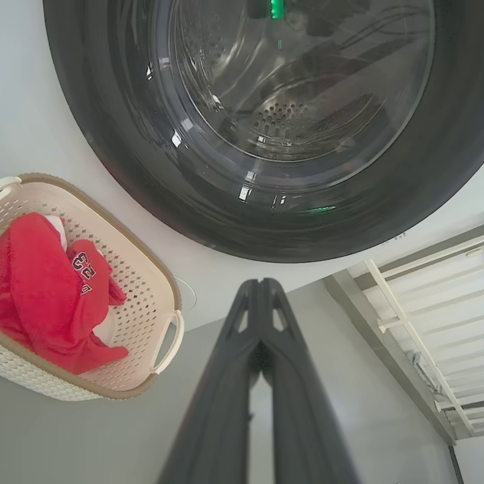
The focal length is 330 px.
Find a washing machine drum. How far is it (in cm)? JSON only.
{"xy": [290, 119], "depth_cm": 43.7}
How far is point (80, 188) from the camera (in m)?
0.480
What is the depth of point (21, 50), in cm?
36.3
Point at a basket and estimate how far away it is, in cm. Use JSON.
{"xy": [33, 192], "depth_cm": 43.3}
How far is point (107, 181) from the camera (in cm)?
46.8
